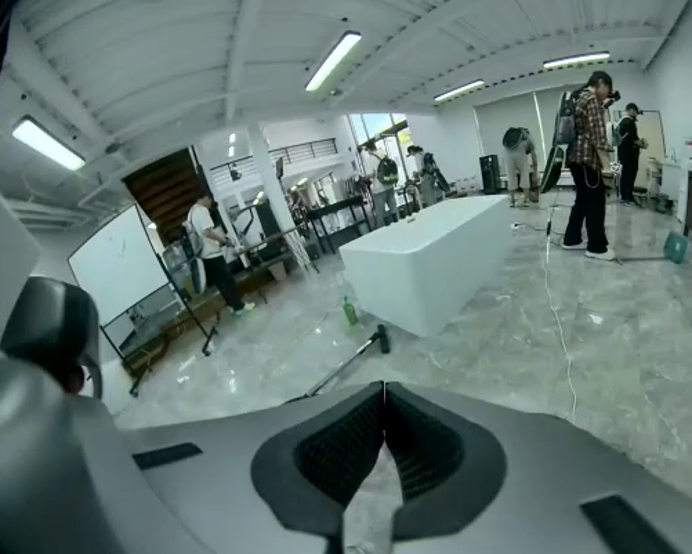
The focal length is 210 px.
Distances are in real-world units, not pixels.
| Distance (the spot at <311, 370>, the spot at <553, 293>) | 1.74 meters |
| measured depth of the white block | 1.02 meters |
| spatial distance the spot at <435, 225> to the spot at <354, 285> | 0.77 meters |
